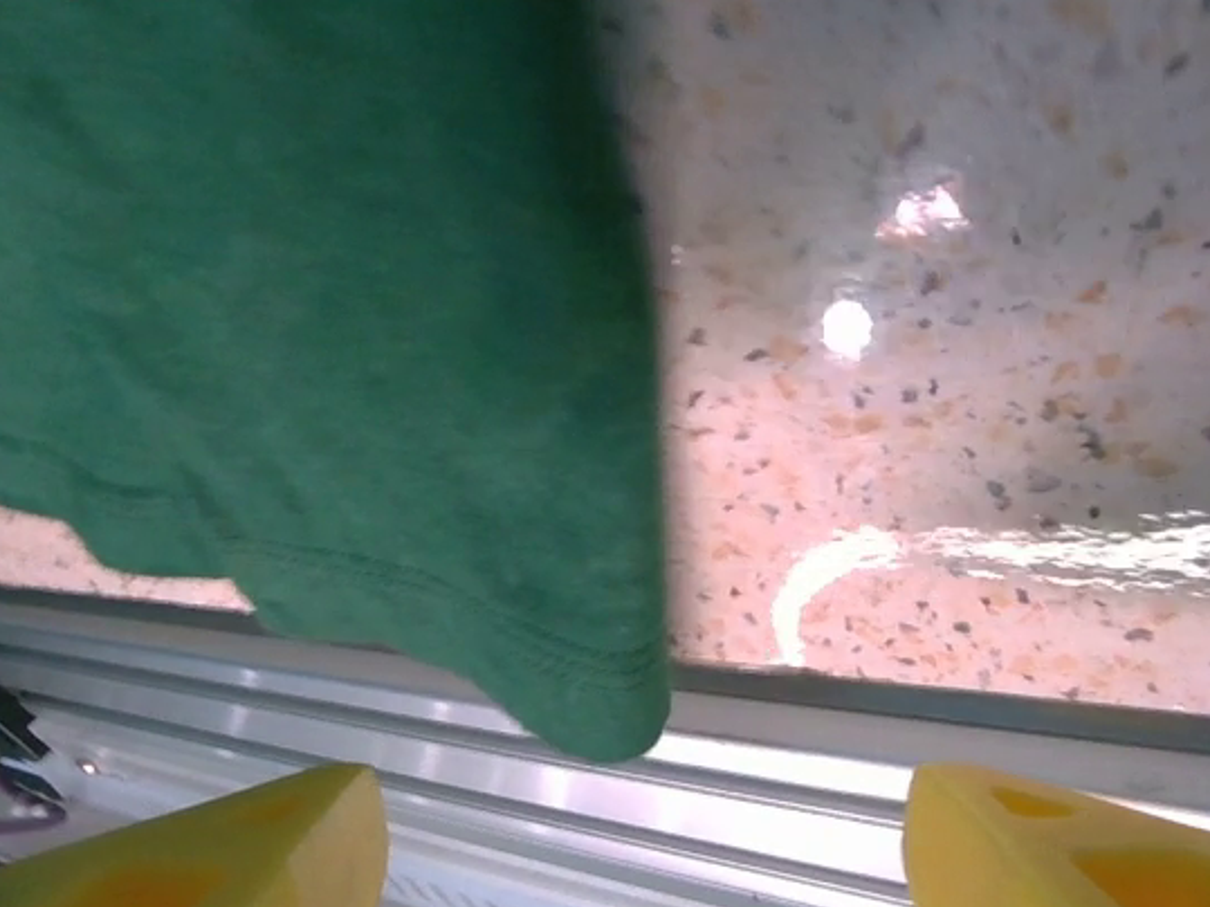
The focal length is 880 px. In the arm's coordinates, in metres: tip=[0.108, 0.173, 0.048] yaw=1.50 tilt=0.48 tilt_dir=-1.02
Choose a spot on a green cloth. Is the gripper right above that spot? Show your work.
Green cloth: pixel (279, 301)
Spot straight below the gripper: (754, 547)
Error right in the image ~ -0.066 m
Error up in the image ~ 0.028 m
Image right, in the arm's axes = (cos(yaw), sin(yaw)) = (cos(1.50), sin(1.50)) = (0.071, 0.997)
Image up, in the arm's axes = (-sin(yaw), cos(yaw)) = (-0.997, 0.071)
Move = error right * image right + error up * image up = -0.066 * (0.071, 0.997) + 0.028 * (-0.997, 0.071) = (-0.033, -0.064) m
Goal = tip + move = (0.108, 0.173) + (-0.033, -0.064) = (0.075, 0.109) m
Distance to move = sqrt((-0.033)**2 + (-0.064)**2) = 0.072 m
Lined up (within 0.02 m)? 0.072 >= 0.02, so no
